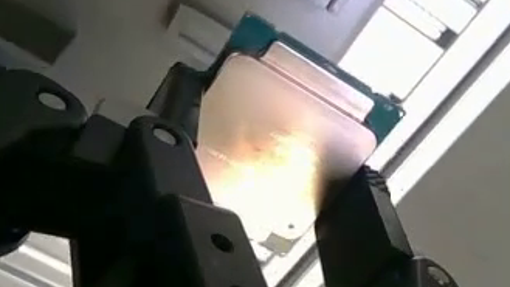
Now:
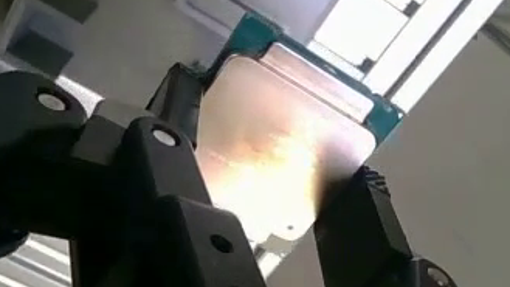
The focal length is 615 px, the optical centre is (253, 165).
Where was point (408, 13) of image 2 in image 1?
[443, 43]
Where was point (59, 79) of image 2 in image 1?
hidden
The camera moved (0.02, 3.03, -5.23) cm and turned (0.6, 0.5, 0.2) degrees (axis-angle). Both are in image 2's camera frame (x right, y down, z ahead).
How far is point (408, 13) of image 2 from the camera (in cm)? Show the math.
In image 1: (443, 43)
Lens distortion: small
Corrected for the turn = (443, 43) rotated by (-0.6, -0.5, -0.2) degrees = (436, 49)
Parallax in y = 49 - 13 = 36 px
Pixels from centre = 49 - 165 = -116 px
Depth = (focal length · move down - pixels from centre · move ahead) / parallax = (615 · 3.03 - (-116) · (-5.23)) / 36 = (1863.45 - 606.68) / 36 = 1256.77 / 36 = 34.9 cm
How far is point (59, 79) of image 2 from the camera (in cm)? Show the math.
In image 1: hidden, so can't triangulate
Estimated depth ≈ 35.2 cm
